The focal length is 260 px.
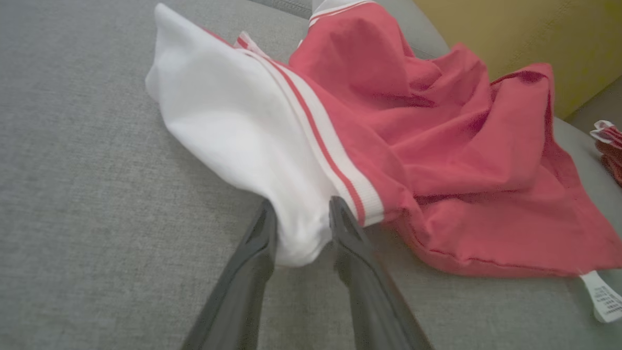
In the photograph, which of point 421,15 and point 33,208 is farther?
point 421,15

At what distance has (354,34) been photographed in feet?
0.583

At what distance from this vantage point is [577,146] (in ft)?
1.237

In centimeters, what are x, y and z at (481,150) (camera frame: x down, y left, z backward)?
(-1.7, -12.2, -18.4)

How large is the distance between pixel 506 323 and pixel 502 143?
0.386ft

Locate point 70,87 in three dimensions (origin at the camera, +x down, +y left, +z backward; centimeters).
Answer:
(-5.1, 13.8, -13.9)

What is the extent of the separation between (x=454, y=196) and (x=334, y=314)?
0.110 m

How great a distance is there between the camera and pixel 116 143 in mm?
128

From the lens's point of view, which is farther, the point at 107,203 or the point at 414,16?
the point at 414,16

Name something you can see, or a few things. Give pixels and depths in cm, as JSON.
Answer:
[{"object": "white sleeve", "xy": [230, 119], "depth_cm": 12.2}, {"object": "garment", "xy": [465, 155], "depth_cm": 18.6}]

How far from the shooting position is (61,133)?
121mm

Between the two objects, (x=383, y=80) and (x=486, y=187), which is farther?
(x=383, y=80)

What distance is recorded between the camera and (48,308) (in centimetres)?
8.6

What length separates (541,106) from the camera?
0.202m

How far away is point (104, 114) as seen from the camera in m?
0.135

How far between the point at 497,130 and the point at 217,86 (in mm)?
195

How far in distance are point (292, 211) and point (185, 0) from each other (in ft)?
0.871

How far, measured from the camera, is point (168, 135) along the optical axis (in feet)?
0.462
